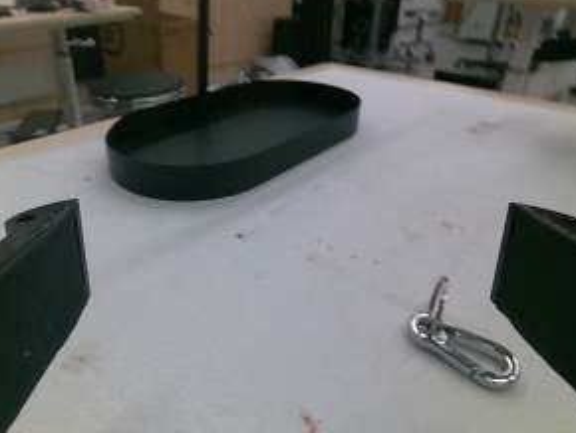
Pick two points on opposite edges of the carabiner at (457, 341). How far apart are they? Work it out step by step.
Real size: about 4.7 cm
Endpoints: (429, 309), (499, 390)
Size in pixels = sqrt((499 - 429)^2 + (390 - 309)^2) = 107 px
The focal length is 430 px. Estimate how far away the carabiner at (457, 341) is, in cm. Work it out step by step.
Depth = focal length * real size / size in pixels = 430 * 4.7 / 107 = 18.9 cm
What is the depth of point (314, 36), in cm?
277.8
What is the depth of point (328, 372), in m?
0.188
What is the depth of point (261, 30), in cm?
310.3
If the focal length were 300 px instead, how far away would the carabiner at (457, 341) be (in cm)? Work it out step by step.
Depth = focal length * real size / size in pixels = 300 * 4.7 / 107 = 13.2 cm
